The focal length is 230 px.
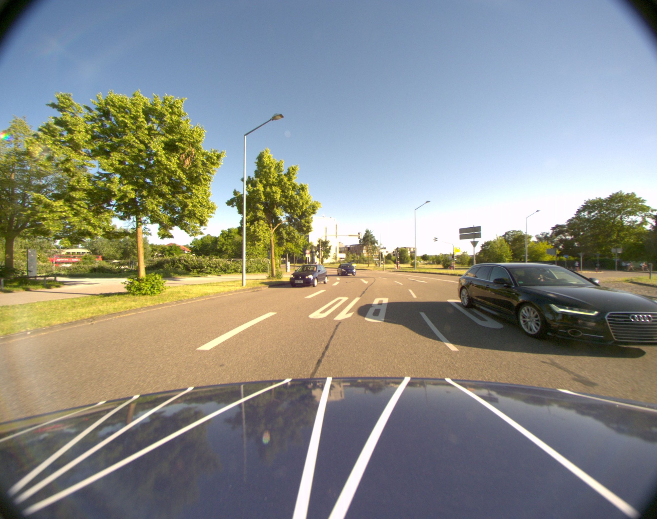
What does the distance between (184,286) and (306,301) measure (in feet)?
32.0

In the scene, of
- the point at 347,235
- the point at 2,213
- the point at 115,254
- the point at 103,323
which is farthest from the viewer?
the point at 115,254

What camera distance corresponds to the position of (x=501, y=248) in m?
48.6

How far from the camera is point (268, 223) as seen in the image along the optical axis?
792 inches

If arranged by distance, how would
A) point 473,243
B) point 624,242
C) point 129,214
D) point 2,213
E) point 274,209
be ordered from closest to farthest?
point 129,214
point 2,213
point 274,209
point 473,243
point 624,242

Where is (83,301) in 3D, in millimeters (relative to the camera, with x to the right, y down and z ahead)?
(-10072, 1609, 9423)

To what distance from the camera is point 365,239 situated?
64914mm

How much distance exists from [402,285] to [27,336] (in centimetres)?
1582

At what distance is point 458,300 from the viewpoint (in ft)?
26.1

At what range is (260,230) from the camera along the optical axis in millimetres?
15888

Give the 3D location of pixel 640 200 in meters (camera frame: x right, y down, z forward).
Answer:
(76.23, -15.10, 56.69)

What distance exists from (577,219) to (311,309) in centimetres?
9572

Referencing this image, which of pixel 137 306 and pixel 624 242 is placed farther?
pixel 624 242

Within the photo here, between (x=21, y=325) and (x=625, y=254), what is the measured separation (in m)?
86.4

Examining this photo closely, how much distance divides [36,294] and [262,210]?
11822 mm

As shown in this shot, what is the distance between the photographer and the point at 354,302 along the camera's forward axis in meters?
9.39

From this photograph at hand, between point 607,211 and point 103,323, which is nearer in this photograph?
point 103,323

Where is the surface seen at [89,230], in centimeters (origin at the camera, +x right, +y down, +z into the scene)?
(-828, -109, 794)

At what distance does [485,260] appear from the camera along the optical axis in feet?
159

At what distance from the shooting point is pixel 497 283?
6513 millimetres

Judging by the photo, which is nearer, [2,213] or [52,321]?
[52,321]

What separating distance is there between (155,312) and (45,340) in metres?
2.72

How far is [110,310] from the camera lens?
25.8 feet
